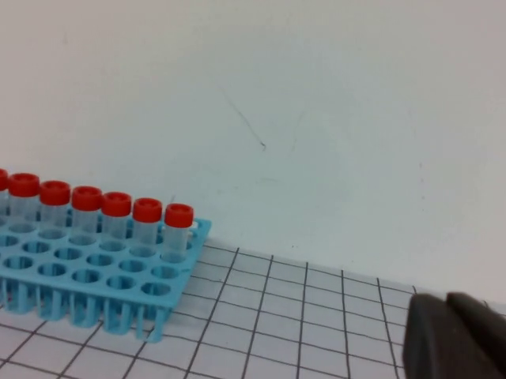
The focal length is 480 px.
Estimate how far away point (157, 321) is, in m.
0.457
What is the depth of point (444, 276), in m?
0.664
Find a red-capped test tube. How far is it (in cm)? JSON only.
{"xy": [178, 215], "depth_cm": 53.0}
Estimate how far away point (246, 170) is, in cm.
63.7
